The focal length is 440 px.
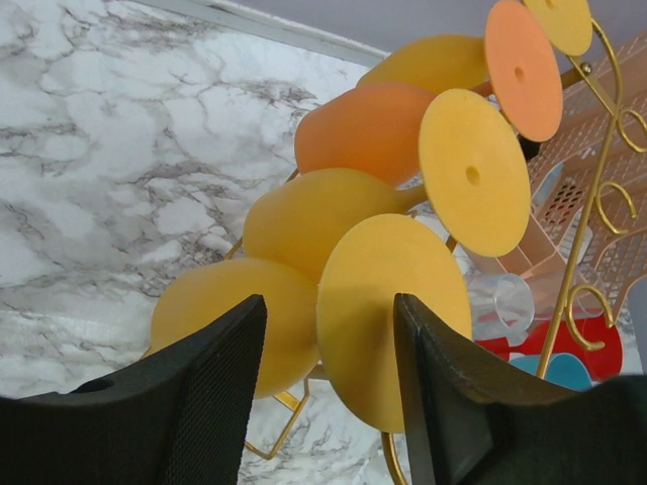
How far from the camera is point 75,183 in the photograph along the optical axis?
43.2 cm

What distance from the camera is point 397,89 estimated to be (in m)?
0.276

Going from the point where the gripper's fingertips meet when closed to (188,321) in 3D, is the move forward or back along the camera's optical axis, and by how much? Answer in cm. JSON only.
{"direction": "forward", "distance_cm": 7.0}

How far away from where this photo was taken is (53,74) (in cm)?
44.7

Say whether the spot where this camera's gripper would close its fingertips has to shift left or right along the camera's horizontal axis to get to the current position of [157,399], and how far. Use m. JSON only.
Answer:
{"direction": "left", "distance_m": 0.026}

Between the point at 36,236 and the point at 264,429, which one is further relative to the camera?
the point at 264,429

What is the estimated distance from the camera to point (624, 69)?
61.5cm

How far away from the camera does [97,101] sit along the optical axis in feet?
1.511

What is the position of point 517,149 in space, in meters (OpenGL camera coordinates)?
(0.092, 0.045, -0.203)

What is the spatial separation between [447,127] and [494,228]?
4.7 cm

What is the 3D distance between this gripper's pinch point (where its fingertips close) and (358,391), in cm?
3.1

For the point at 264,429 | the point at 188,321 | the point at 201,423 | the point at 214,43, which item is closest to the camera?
the point at 201,423

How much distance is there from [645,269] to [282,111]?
644 millimetres

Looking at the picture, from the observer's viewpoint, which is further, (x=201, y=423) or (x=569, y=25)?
(x=569, y=25)

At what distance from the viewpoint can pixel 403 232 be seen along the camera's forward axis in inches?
6.27

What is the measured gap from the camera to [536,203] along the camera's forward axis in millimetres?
749

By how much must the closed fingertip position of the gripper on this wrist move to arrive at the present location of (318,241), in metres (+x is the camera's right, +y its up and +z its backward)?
(-0.004, 0.021, -0.082)

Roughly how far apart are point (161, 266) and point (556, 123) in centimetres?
37.4

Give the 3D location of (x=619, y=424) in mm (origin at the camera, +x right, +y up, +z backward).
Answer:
(22, -14, -31)

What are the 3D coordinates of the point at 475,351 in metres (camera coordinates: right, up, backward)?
(0.032, -0.023, -0.091)

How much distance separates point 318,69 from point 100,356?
441 mm

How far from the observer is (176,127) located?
49.2cm

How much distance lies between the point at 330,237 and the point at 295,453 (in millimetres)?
330

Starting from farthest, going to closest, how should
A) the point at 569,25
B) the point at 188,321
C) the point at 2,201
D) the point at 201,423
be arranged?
1. the point at 2,201
2. the point at 569,25
3. the point at 188,321
4. the point at 201,423

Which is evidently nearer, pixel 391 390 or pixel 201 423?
pixel 201 423

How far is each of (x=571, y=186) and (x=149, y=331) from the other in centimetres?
72.2

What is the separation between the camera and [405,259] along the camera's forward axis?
15.7 centimetres
